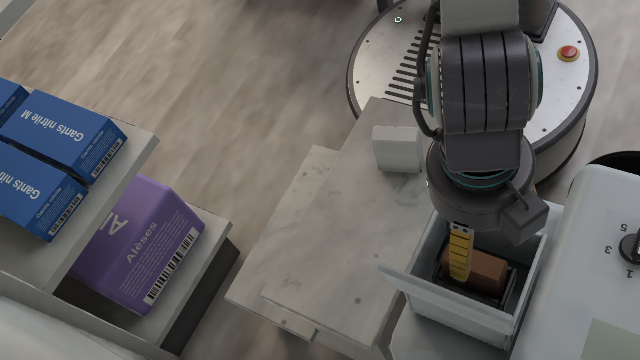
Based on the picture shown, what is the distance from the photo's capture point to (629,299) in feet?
1.820

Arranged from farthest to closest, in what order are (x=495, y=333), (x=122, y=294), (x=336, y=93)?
(x=336, y=93)
(x=122, y=294)
(x=495, y=333)

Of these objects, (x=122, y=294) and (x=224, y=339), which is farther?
(x=224, y=339)

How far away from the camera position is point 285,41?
1.797m

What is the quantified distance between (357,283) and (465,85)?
507 mm

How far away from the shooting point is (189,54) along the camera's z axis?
6.150 feet

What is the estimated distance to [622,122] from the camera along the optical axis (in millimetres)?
1374

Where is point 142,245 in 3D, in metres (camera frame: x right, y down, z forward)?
(-0.376, 0.139, 1.155)

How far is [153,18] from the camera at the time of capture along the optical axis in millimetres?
2018

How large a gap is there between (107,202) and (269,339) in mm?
548

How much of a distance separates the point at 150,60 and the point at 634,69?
4.934 feet

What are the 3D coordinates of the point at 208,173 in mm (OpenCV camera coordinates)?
(-327, -19, 1600)

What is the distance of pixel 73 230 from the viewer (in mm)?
946

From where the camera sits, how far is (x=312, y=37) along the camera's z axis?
1.777 metres

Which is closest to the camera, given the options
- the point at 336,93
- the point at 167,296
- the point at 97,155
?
the point at 97,155

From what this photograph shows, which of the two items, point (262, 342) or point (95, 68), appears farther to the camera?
point (95, 68)

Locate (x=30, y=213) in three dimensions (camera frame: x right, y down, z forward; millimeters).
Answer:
(-479, 55, 901)

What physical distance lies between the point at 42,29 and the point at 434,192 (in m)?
2.150

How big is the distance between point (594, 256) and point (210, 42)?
156.3cm

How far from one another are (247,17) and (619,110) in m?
1.202

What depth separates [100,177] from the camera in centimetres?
99.2

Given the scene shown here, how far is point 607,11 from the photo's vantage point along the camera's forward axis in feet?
5.099

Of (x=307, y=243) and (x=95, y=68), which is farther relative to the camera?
(x=95, y=68)
